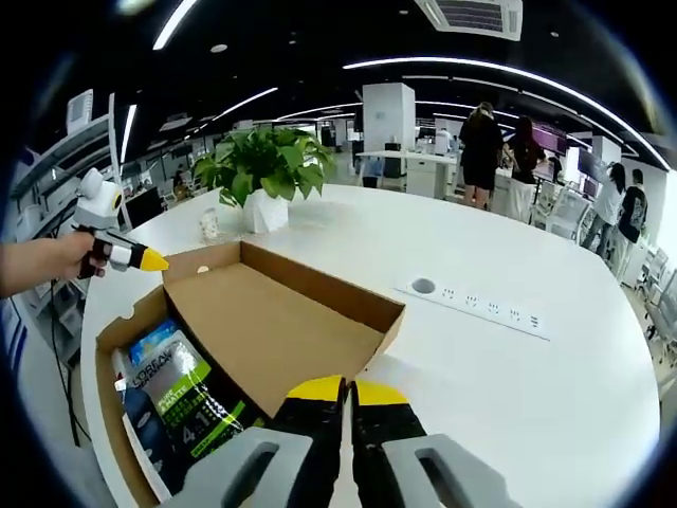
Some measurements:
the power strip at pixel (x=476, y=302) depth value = 32.8 cm.
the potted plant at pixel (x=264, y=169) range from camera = 47.2 cm.
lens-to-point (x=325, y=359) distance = 18.5 cm.
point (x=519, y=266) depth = 41.0 cm.
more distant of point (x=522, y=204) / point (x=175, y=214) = Point (x=522, y=204).
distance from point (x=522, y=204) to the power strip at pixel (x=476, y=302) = 255.6 cm.
